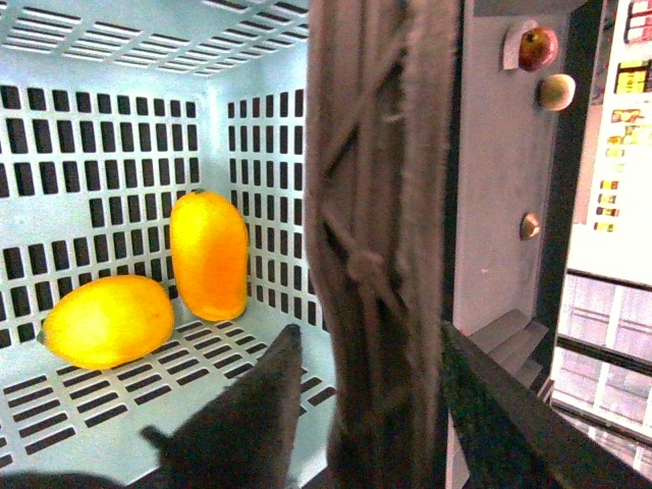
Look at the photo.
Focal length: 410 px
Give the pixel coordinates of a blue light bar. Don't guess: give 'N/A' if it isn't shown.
N/A
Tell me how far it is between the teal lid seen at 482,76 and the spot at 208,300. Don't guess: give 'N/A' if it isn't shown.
N/A
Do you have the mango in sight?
Yes.
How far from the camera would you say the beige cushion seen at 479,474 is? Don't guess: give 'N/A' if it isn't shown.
N/A
